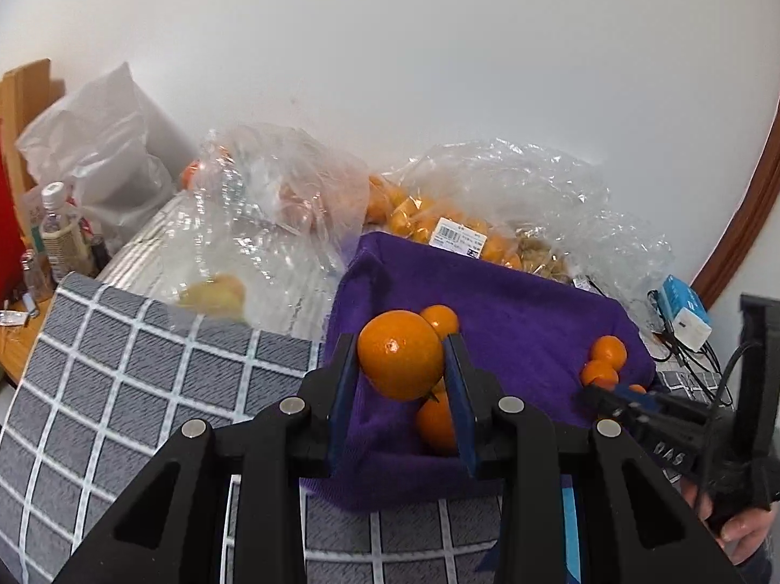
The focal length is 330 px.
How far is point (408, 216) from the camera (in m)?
0.37
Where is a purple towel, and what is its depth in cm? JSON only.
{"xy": [532, 330], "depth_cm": 31.2}
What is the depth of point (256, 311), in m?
0.23
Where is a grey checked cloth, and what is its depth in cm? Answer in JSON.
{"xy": [128, 381], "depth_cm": 14.2}
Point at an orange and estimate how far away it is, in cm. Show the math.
Position in the image: (400, 354)
Endpoints: (366, 375), (437, 336)
Apparent span = √((437 − 366)² + (375 − 336)²) = 81 px
True span ≈ 2.7 cm
Depth = focal length × true span / apparent span = 330 × 2.7 / 81 = 11.0 cm
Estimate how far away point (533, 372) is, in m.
0.26
